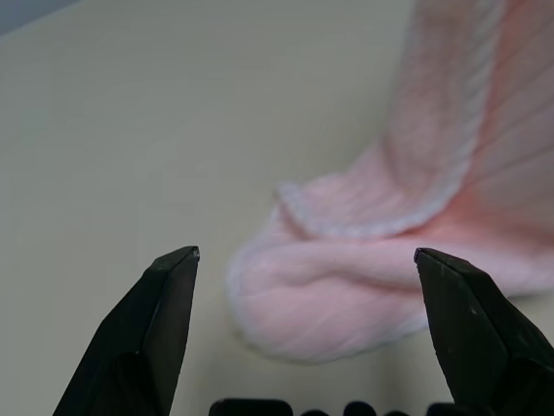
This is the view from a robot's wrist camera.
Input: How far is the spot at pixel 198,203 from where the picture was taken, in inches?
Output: about 11.0 inches
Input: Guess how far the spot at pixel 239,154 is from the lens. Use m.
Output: about 0.311 meters
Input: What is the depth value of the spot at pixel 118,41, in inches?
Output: about 21.8 inches
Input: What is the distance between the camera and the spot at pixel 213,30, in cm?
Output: about 51.0 centimeters
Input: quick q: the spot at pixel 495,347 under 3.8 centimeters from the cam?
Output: no
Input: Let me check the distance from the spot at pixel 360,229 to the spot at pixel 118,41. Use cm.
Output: about 49.4 centimeters
